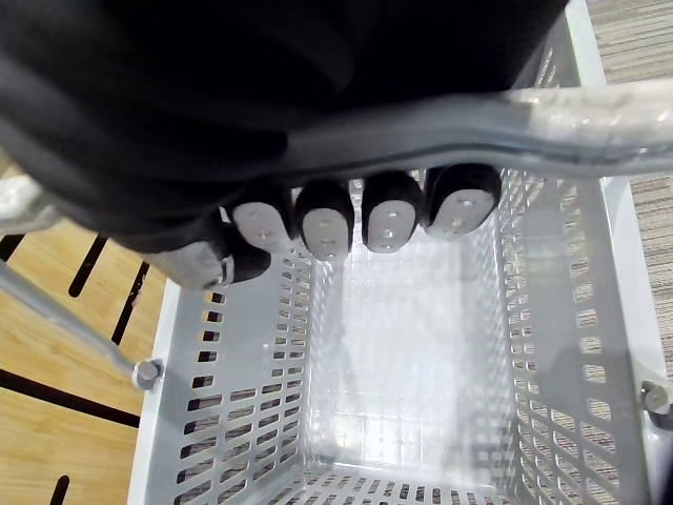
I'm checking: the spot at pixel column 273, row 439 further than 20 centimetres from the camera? yes
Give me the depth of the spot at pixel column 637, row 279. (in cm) 12.4 centimetres
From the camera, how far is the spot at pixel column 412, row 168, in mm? 76 millimetres
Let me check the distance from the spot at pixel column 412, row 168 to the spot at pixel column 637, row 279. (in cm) 11.6 centimetres
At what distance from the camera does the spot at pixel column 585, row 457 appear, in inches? 6.1 inches
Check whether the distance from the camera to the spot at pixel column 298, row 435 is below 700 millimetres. yes
